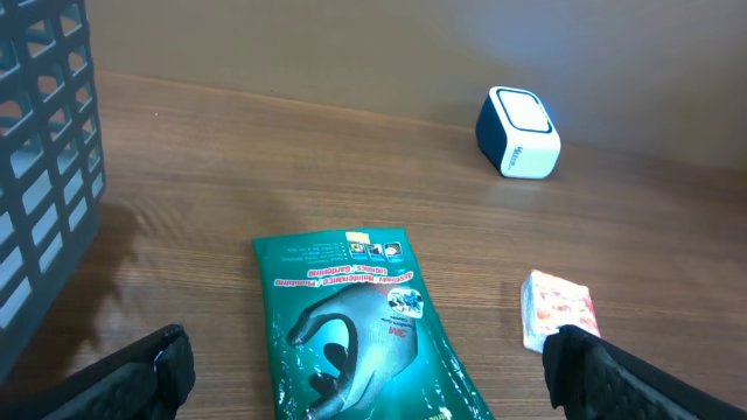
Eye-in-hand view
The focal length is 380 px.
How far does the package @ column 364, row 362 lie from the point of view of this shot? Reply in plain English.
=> Looking through the camera, the package @ column 364, row 362 is about 247 mm away.
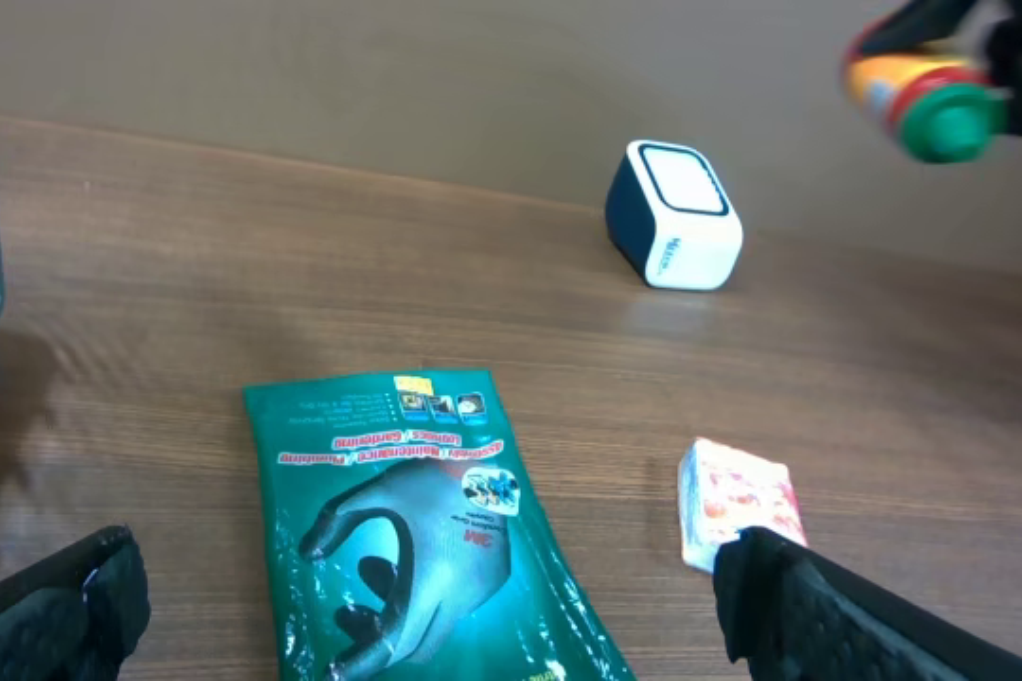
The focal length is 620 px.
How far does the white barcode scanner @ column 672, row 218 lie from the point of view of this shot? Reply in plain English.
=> Looking through the camera, the white barcode scanner @ column 672, row 218 is about 505 mm away.
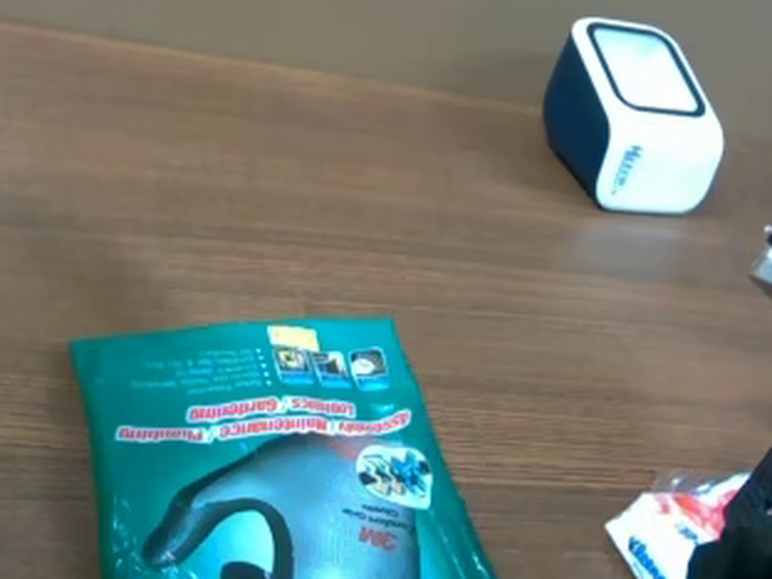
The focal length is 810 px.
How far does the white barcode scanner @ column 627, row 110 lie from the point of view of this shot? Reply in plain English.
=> Looking through the camera, the white barcode scanner @ column 627, row 110 is about 509 mm away.
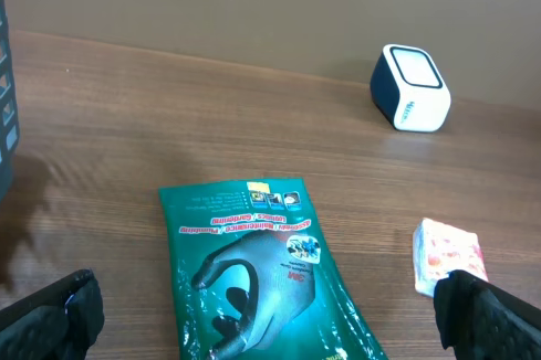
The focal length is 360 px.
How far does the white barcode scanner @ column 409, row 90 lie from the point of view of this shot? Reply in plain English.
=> Looking through the camera, the white barcode scanner @ column 409, row 90 is about 505 mm away.
